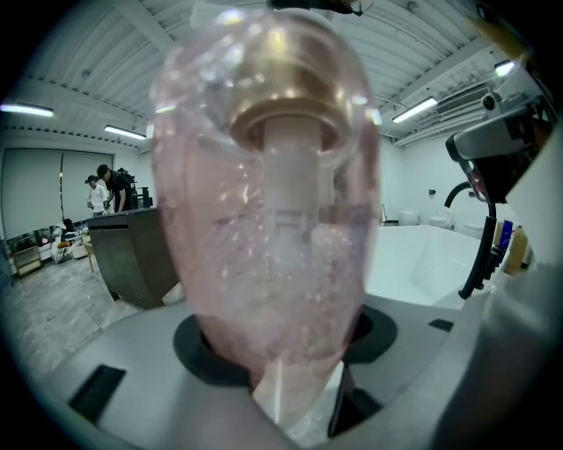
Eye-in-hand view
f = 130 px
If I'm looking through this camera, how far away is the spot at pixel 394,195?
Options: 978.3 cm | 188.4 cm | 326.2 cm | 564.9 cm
326.2 cm
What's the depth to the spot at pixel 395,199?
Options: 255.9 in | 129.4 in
129.4 in
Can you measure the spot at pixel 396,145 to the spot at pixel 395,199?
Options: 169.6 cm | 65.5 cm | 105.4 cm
169.6 cm
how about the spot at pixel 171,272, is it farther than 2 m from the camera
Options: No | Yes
No
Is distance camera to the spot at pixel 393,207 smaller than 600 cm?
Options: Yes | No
Yes
